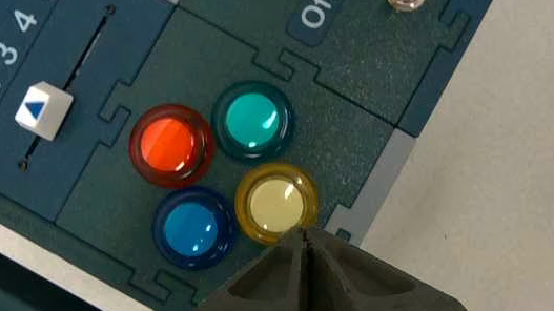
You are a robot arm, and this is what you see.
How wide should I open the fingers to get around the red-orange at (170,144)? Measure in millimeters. Approximately 33 mm.
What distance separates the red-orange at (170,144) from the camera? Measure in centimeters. Approximately 17.3 cm.
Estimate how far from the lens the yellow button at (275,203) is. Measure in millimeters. Approximately 173 mm.
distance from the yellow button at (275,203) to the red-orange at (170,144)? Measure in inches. Approximately 1.8 in.
